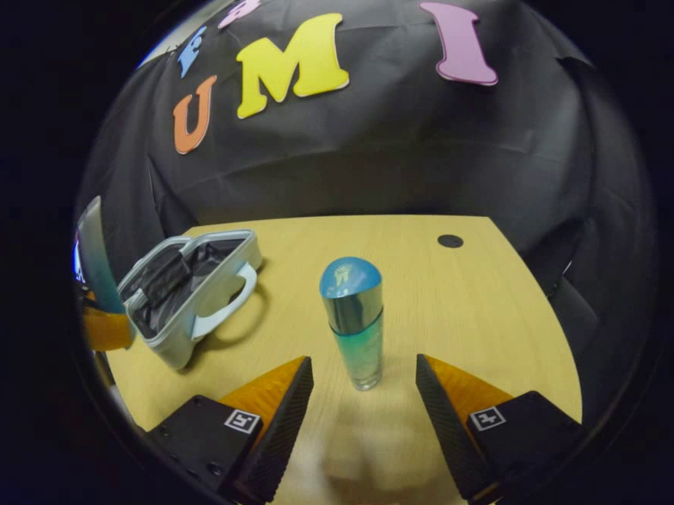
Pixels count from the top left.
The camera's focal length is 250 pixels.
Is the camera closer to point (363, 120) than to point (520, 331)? no
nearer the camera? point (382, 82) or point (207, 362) Point (207, 362) is closer.
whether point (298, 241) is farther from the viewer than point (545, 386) yes
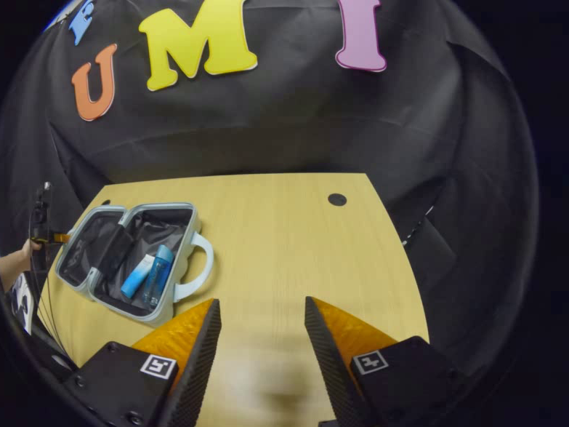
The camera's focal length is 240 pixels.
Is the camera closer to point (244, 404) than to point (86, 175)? yes
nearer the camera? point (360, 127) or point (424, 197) Point (360, 127) is closer.
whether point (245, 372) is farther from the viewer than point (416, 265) no
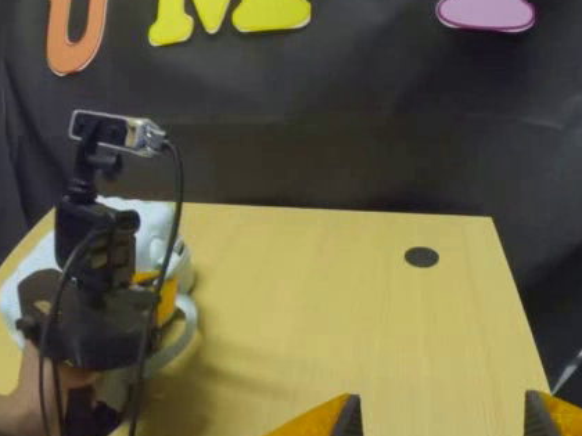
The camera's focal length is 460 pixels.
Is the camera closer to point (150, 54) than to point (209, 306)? no
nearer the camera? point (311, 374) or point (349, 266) Point (311, 374) is closer.
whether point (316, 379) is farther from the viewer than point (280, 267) no
